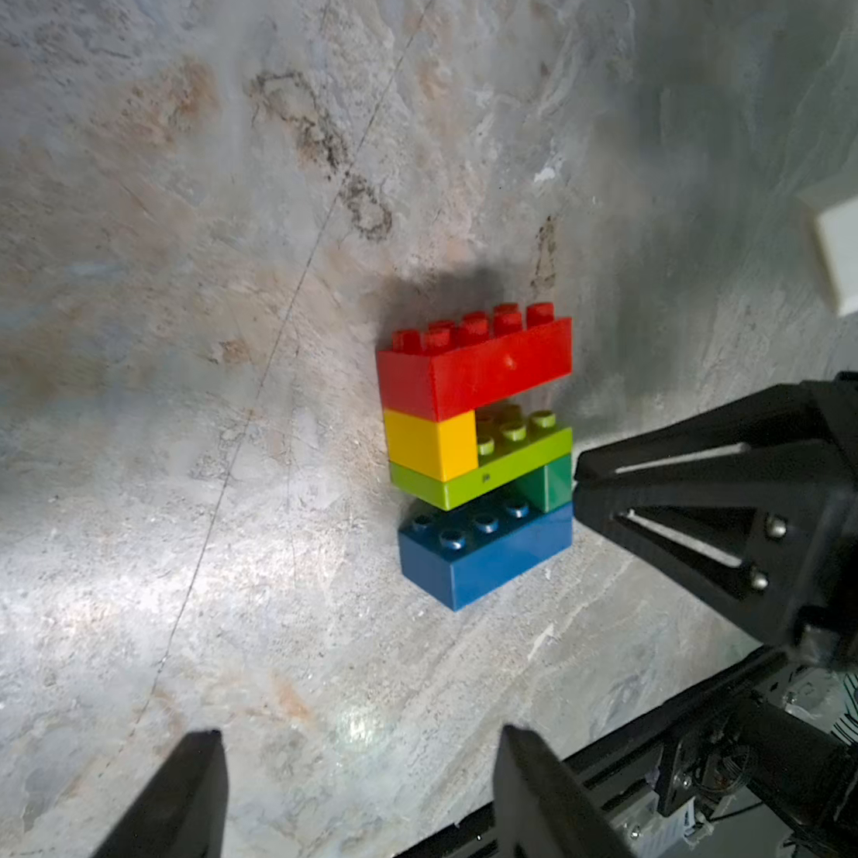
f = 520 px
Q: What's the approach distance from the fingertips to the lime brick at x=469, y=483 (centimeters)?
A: 9.3 cm.
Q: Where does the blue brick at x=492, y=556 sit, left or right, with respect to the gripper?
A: The blue brick at x=492, y=556? right.
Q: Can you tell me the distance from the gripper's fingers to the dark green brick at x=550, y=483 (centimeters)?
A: Approximately 13.3 cm.
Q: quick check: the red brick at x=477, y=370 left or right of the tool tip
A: Should be right.
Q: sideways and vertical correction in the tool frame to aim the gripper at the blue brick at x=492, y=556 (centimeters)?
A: It's 4.9 cm to the right and 2.8 cm down in the gripper's frame.
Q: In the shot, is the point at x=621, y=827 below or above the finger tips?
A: The point at x=621, y=827 appears below the finger tips in the shot.
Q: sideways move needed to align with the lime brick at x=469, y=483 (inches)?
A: It's 1.5 in to the right.
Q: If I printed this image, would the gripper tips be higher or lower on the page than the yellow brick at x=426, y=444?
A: The gripper tips are lower in the image.
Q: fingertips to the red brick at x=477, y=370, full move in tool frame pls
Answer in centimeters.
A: The hand-frame displacement from the fingertips to the red brick at x=477, y=370 is 3.9 cm to the right, 3.6 cm up and 10.1 cm forward.
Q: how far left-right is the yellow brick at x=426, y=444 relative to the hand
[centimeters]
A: Close to 2.3 cm to the right.
